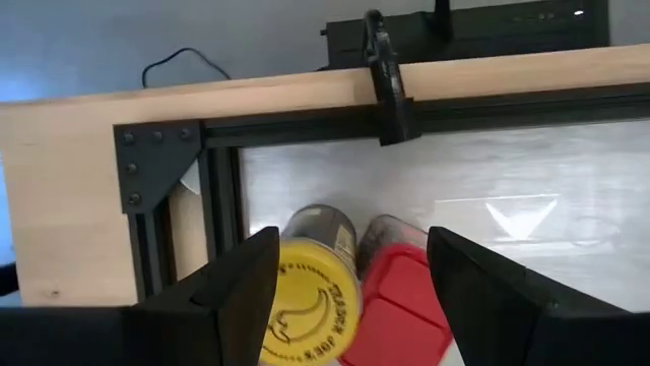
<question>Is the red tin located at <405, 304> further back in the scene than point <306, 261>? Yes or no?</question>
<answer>yes</answer>
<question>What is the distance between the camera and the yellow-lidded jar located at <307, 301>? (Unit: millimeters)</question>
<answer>122mm</answer>
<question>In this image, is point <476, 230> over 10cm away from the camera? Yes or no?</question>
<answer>yes</answer>
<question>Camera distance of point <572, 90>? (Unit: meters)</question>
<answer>0.198m</answer>
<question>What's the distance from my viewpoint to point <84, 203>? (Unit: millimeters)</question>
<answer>246mm</answer>
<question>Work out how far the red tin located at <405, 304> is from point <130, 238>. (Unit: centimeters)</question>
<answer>19.6cm</answer>
